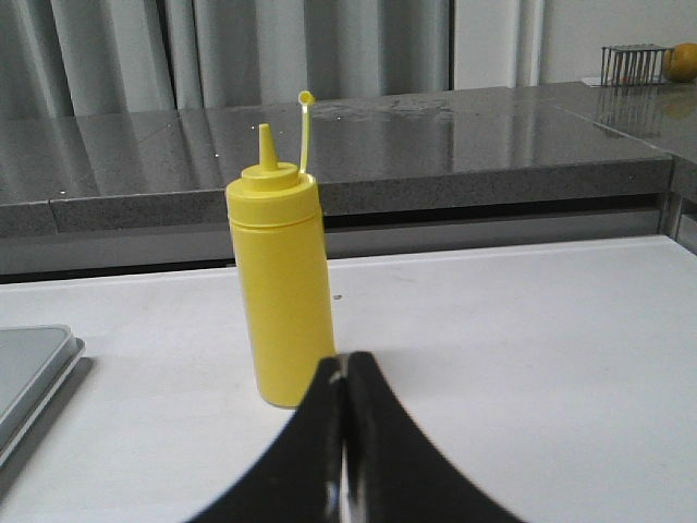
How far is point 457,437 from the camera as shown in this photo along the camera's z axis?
0.355m

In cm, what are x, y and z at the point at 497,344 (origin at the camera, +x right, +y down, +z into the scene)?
(12.6, 8.0, 44.7)

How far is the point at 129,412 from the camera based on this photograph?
0.401 m

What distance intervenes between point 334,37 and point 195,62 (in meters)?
0.289

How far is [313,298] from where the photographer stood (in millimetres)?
365

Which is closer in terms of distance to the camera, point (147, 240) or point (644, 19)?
point (147, 240)

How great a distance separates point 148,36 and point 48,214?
1.952ft

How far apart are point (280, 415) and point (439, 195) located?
1.002 ft

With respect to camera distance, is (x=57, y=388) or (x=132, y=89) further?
(x=132, y=89)

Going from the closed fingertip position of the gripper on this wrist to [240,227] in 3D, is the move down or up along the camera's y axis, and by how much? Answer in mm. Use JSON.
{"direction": "up", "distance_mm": 46}

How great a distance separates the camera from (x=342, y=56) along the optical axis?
1.133m

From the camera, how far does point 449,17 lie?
106.3 centimetres

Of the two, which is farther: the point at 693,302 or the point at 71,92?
the point at 71,92

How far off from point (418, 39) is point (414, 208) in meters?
0.635

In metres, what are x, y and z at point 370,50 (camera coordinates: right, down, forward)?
(0.053, -0.403, 1.094)

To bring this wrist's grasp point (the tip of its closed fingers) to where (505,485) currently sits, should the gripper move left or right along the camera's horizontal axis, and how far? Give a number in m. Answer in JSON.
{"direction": "right", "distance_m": 0.092}

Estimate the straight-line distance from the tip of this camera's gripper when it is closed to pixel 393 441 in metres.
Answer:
0.038

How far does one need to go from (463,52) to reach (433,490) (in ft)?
3.684

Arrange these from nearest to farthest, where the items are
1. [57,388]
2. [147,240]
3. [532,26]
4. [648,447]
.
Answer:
[648,447]
[57,388]
[147,240]
[532,26]

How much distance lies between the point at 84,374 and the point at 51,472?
11.0 cm

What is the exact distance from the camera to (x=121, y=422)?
0.392 m

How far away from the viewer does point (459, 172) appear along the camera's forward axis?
58.0 centimetres

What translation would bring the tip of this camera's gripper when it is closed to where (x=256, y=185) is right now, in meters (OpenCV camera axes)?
(-0.058, -0.071, 0.219)

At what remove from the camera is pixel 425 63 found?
1.101 meters

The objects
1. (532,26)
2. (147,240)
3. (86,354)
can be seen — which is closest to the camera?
(86,354)

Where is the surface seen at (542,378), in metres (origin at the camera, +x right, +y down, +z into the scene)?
(0.148, 0.097, 0.403)

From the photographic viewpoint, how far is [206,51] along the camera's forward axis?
1.072 m
